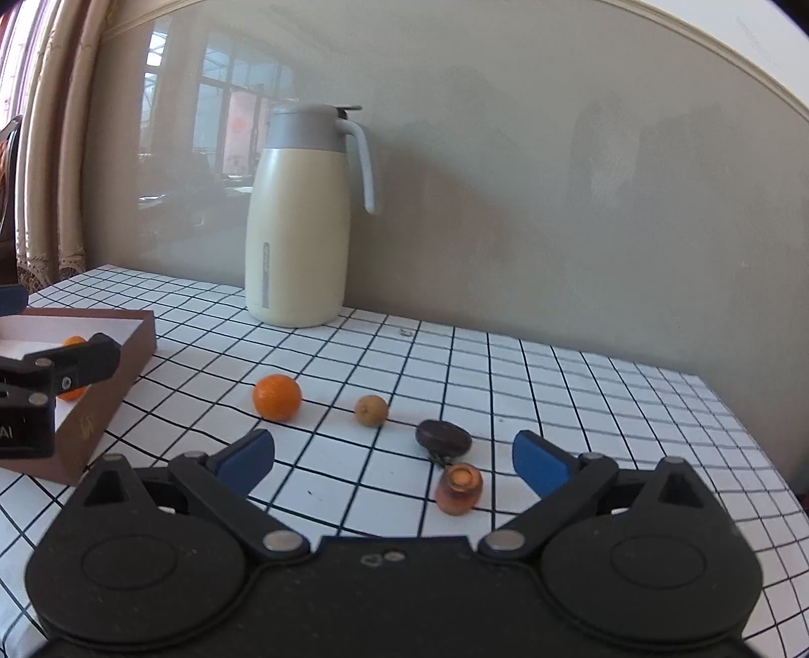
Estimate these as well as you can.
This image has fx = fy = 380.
Prompt: Quick one: the dark fruit located at column 444, row 436 narrower than 1.6 centimetres? Write 1 for yes and 0 for no.
Response: 0

Prompt: Is the width of the brown fruit located at column 371, row 410 greater than 1 centimetre? Write 1 for yes and 0 for no.
Response: 1

Prompt: What displacement of the dark fruit located at column 444, row 436, in camera-frame left/right, up/down and forward/back, would make it coincide with the brown fruit located at column 371, row 410? I need it in cm. Count left and down and forward as positive.
Response: [5.5, -1.5, 2.6]

